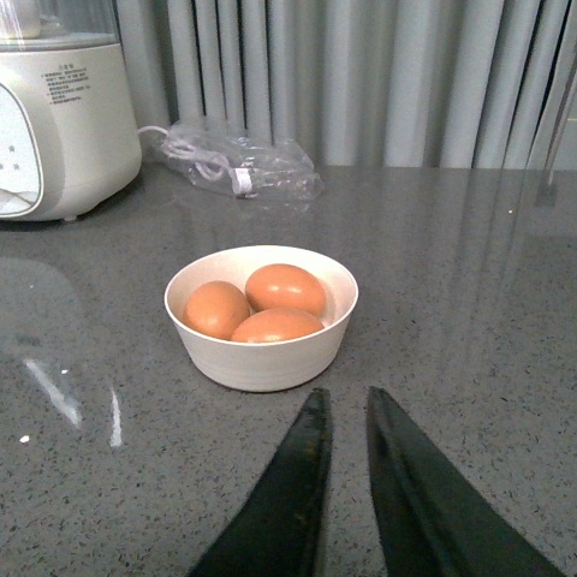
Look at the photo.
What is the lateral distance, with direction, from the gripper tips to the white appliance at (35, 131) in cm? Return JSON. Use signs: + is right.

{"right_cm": -24.5}

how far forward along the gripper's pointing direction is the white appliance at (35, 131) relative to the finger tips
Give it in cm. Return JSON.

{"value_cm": 36.3}

